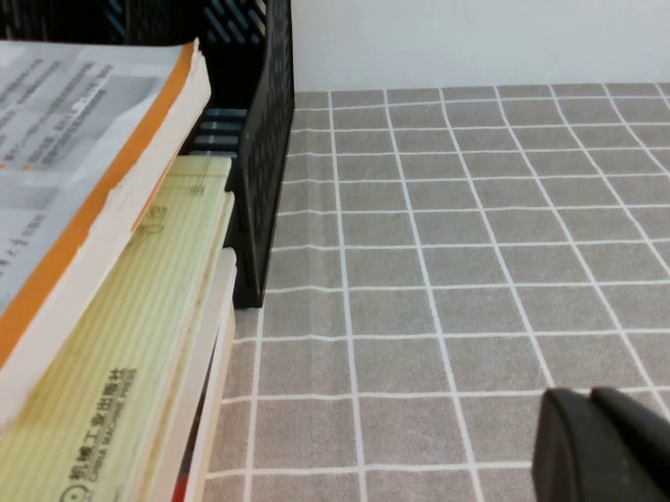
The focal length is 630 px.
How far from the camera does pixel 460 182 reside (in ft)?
1.542

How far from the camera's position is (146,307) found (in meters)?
0.208

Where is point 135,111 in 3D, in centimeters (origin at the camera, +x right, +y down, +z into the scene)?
(-7.5, -5.9, 24.4)

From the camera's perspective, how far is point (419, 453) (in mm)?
293

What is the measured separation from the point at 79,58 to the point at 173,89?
0.054 meters

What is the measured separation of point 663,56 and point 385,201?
1.114 feet

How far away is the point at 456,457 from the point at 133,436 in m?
0.169

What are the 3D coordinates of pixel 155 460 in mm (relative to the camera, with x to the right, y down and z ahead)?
(-51, 57, 185)

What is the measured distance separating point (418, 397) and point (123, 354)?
16.8cm

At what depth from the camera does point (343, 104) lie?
56.5 cm

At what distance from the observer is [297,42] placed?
551 millimetres

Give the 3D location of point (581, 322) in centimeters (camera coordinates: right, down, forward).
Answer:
(14.0, 3.3, 36.0)

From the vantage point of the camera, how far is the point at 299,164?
19.16 inches

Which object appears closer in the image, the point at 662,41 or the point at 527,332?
the point at 527,332

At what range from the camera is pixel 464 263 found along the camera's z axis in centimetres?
39.8

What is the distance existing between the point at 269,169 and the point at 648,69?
16.15 inches

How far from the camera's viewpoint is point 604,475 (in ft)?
0.281

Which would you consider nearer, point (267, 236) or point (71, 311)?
point (71, 311)

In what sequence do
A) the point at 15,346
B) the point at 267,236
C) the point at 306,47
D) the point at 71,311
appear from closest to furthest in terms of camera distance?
the point at 15,346 < the point at 71,311 < the point at 267,236 < the point at 306,47

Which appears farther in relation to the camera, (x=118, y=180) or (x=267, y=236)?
(x=267, y=236)

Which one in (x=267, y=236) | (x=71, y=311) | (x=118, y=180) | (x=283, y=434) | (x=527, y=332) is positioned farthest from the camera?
(x=267, y=236)

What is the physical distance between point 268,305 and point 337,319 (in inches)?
1.62

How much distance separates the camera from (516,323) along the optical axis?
358mm
